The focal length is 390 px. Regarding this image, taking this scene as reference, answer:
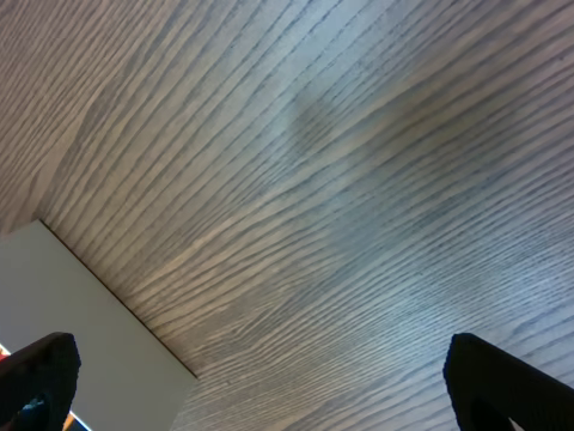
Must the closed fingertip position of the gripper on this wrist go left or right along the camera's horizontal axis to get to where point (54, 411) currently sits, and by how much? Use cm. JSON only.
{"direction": "left", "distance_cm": 4.4}

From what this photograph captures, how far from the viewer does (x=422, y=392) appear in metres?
0.287

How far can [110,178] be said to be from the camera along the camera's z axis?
0.273 metres

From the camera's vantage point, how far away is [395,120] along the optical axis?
0.223m

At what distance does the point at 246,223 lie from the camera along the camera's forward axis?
10.42 inches

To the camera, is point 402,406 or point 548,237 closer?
point 548,237

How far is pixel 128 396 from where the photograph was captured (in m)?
0.282

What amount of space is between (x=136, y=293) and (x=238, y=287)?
90 mm

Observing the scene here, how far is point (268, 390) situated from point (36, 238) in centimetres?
22.0

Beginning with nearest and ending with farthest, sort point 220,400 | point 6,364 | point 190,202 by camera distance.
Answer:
point 6,364, point 190,202, point 220,400

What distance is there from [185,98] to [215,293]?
14.3 centimetres

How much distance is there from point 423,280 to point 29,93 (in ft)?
0.985

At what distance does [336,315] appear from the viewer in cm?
27.7

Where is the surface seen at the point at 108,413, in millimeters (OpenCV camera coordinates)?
(-127, 140, 264)

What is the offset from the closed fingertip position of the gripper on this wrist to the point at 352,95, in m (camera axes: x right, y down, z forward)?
(0.044, -0.103, 0.128)

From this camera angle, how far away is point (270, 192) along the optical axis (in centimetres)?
25.3

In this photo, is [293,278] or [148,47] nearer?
[148,47]

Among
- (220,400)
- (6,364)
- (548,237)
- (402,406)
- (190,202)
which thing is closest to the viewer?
(6,364)

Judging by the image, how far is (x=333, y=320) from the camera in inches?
11.00

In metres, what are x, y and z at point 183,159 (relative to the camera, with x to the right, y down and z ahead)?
(-0.070, -0.038, 0.257)

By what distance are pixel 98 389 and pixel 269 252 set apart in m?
0.157

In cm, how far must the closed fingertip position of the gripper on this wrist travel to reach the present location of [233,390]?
25.9

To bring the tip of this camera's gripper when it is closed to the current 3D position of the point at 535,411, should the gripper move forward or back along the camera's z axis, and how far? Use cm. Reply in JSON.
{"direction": "back", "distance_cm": 2.6}

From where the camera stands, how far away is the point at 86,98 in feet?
0.834

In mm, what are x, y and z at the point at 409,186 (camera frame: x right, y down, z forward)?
(72, -17, 235)

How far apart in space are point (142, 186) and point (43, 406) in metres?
0.207

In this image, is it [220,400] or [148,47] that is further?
[220,400]
